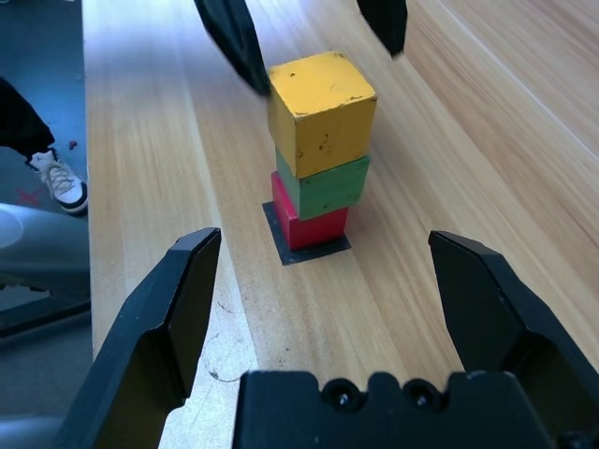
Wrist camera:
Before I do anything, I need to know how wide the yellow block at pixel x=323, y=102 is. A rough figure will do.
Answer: 5 cm
